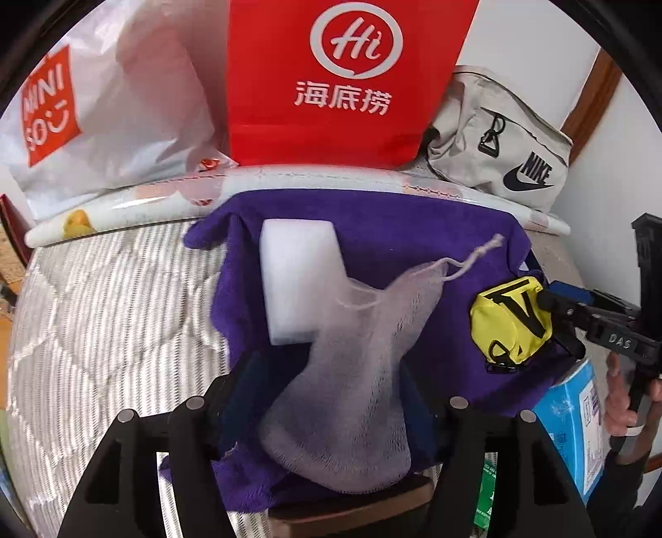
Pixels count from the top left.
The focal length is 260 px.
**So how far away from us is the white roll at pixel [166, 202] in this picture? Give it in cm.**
17.3

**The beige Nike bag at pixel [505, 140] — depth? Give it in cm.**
23.6

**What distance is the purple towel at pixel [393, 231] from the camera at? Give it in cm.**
22.3

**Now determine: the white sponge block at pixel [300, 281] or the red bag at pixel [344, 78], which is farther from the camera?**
red bag

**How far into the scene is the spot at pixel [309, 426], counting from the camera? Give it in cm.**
10.7

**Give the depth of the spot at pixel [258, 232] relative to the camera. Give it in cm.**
17.0

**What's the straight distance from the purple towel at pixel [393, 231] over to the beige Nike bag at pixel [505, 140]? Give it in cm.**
23.2

